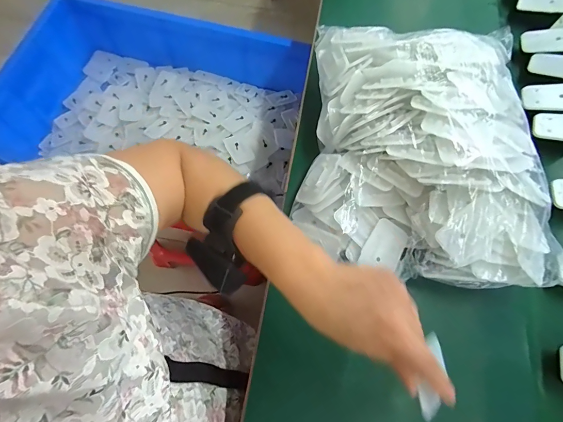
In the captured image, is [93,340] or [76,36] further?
[76,36]

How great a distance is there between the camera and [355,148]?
382 mm

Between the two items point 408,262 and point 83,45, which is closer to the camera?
point 408,262

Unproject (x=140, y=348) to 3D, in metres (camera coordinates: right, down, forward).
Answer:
(-0.093, 0.091, 0.212)

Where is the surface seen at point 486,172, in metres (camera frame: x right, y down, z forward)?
(0.205, -0.038, 0.317)

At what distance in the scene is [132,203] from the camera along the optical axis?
0.771 feet

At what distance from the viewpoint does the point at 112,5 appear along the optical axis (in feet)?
2.151

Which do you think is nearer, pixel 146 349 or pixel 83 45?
pixel 146 349

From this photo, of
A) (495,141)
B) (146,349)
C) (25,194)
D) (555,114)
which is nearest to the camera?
(25,194)

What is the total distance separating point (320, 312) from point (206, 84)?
0.636 m

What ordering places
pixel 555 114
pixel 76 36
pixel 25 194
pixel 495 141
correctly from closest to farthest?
pixel 25 194 → pixel 495 141 → pixel 555 114 → pixel 76 36

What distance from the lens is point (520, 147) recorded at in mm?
334

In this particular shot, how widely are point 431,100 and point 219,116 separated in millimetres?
449

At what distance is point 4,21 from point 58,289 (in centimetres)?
171.6

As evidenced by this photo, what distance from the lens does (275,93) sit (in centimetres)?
73.4

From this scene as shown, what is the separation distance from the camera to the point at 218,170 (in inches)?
12.43

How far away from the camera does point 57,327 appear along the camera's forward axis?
0.161 metres

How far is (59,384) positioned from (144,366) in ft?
0.200

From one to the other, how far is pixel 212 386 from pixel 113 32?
29.27 inches

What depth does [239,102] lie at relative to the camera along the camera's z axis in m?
0.711

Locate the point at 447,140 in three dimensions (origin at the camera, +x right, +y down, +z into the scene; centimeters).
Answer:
(17.3, -7.3, 33.2)

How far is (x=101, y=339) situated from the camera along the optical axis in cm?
18.0

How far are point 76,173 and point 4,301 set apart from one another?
0.094 metres
